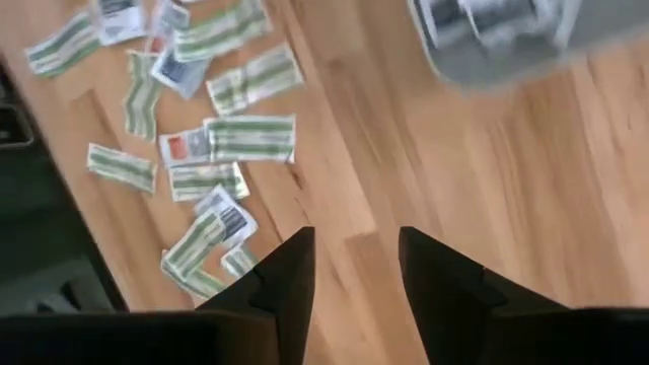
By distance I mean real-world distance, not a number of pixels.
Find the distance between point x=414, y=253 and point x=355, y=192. about 0.188 m
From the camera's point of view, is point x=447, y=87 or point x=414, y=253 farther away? point x=447, y=87
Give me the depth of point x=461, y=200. about 0.257 m
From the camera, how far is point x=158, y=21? about 0.287 m
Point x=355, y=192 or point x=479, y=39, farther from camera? point x=355, y=192
